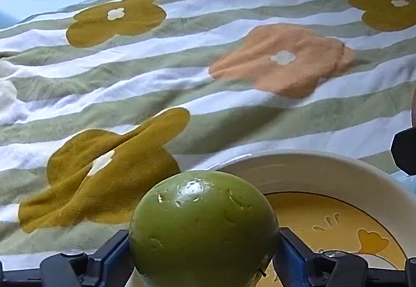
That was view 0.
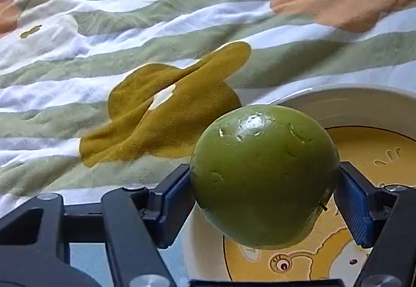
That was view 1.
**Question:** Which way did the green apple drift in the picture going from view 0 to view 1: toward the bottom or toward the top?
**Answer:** toward the top

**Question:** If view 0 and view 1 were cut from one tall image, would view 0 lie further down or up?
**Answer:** up

